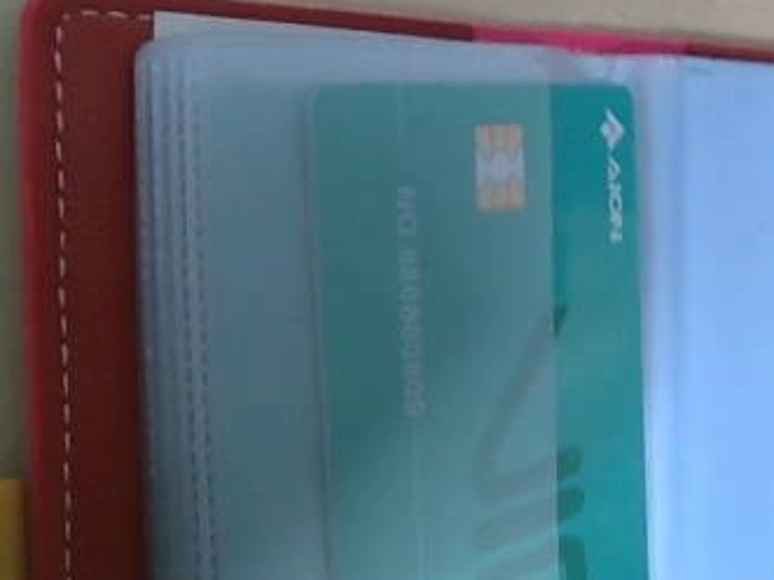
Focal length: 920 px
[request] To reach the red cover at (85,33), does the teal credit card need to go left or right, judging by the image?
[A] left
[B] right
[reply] A
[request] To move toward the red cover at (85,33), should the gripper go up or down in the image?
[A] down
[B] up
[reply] B
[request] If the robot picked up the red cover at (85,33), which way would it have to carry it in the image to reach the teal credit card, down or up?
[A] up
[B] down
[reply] B
